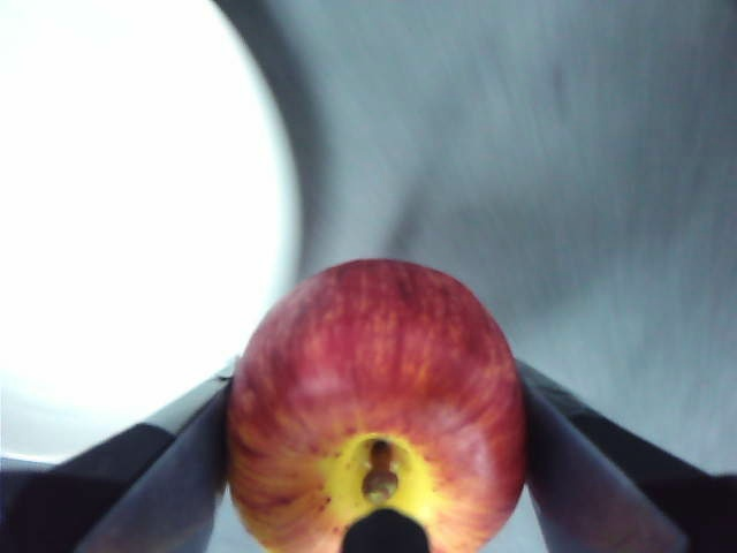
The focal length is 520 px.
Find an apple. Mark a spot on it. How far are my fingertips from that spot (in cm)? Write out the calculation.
Where the fingertips would meet: at (377, 375), depth: about 13.4 cm
Apple: at (377, 388), depth: about 9.4 cm
Ahead = object depth - fingertip depth = 9.4 - 13.4 = -4.0 cm
Right of the fingertips: about 0.0 cm
Down from the fingertips: about -0.5 cm
Distance = sqrt(ahead^2 + right^2 + down^2) = sqrt((-4.0)^2 + 0.0^2 + (-0.5)^2) = 4.0 cm
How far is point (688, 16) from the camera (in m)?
0.181
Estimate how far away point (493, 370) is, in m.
0.102
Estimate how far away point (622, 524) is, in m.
0.083
